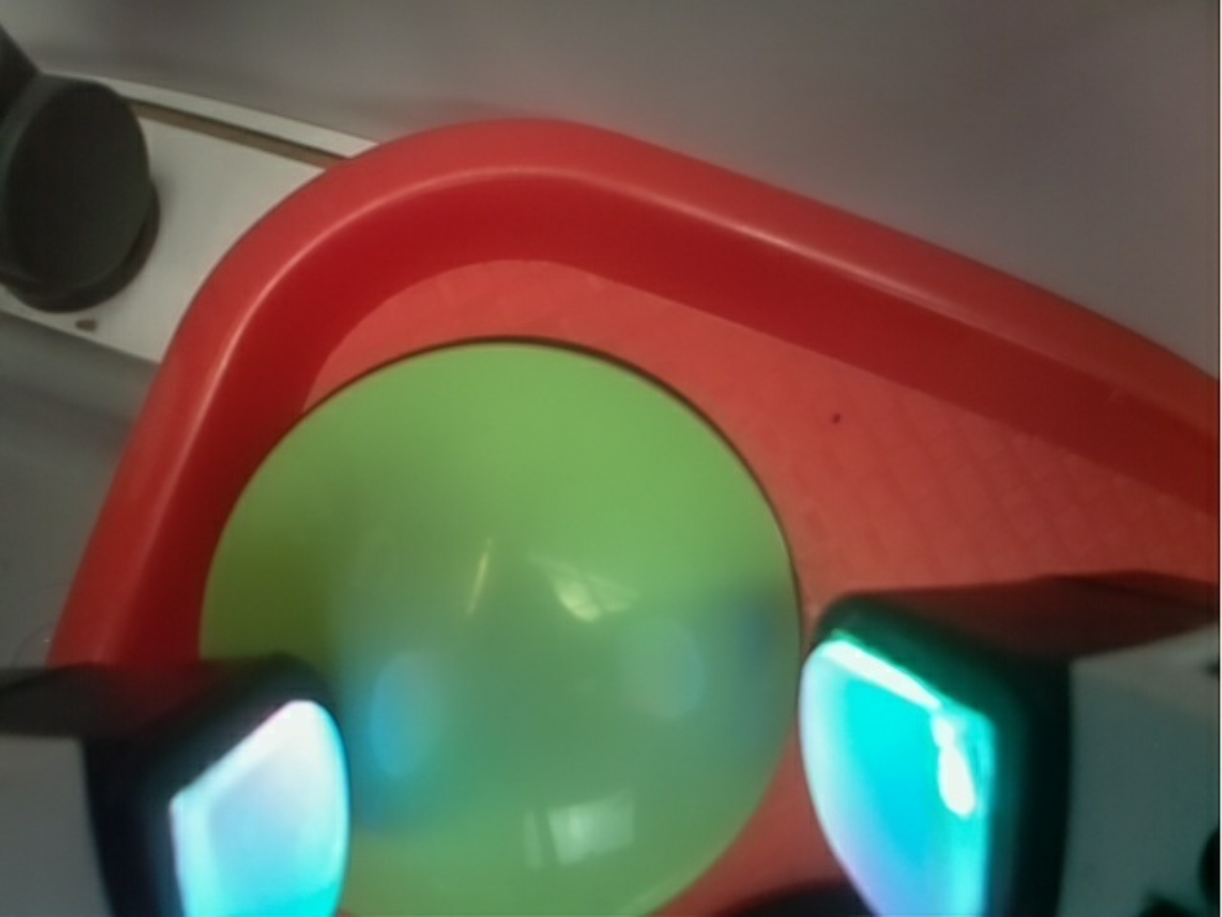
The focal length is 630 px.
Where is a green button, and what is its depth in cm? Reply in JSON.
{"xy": [512, 591], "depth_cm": 7.1}
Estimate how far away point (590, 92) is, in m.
0.103
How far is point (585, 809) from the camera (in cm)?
6.9
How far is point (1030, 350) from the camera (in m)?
0.101
